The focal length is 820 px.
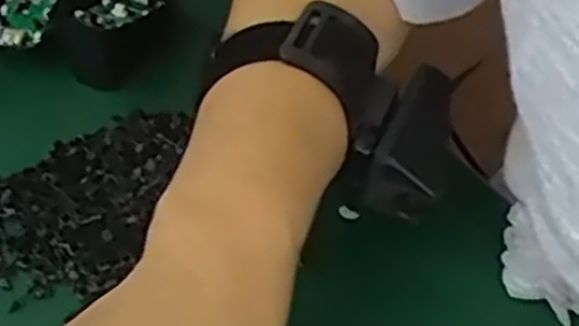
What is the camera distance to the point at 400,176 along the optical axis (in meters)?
0.306

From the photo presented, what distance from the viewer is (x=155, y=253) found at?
268 mm

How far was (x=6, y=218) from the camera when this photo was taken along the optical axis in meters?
0.362

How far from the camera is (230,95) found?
30.5 cm

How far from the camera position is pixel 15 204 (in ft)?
1.204

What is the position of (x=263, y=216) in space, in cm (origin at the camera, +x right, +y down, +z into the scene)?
(-0.8, 1.7, 26.5)

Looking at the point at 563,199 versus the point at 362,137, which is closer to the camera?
the point at 563,199

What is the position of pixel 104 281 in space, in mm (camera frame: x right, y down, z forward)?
(-76, 49, 337)

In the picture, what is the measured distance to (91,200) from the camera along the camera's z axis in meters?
0.367

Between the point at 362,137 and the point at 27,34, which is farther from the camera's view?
the point at 27,34

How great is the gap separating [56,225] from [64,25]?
4.51 inches

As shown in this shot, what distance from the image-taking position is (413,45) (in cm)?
34.9

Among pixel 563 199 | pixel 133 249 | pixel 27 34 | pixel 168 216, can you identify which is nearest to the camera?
pixel 563 199

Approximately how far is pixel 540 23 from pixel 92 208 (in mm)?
223

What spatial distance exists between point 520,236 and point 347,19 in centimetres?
10.7

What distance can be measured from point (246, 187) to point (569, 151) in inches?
4.22

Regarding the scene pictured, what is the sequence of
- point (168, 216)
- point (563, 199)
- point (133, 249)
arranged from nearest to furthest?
point (563, 199) < point (168, 216) < point (133, 249)

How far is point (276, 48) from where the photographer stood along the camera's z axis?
304 millimetres

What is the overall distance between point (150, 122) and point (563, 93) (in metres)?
0.237

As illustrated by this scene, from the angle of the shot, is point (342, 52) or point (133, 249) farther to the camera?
point (133, 249)

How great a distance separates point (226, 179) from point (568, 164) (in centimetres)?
11.5

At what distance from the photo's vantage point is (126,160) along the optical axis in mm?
382

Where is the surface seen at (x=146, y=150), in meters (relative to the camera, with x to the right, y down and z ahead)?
(-0.067, -0.006, 0.382)
